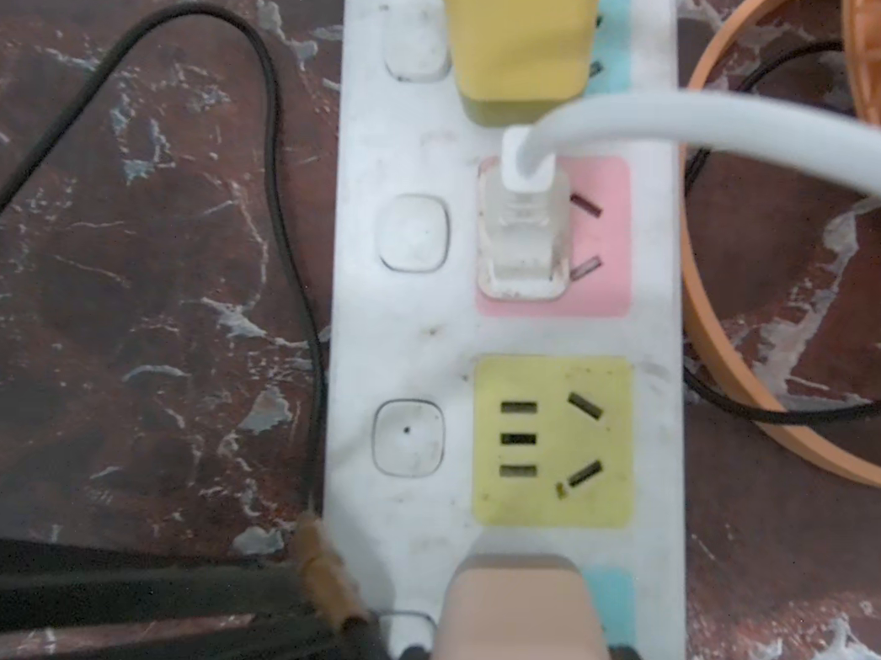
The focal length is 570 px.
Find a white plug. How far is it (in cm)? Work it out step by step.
Pixel: (543, 252)
Endpoints: (478, 212), (569, 213)
Apparent span = √((569 - 478)² + (213 - 212)²) = 91 px
True span ≈ 1.8 cm
Distance = focal length · true span / apparent span = 570 · 1.8 / 91 = 11.3 cm
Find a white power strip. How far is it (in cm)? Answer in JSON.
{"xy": [420, 480], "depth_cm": 12.2}
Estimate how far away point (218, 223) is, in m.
0.159
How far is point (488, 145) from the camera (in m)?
0.128
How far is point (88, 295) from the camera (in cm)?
15.7
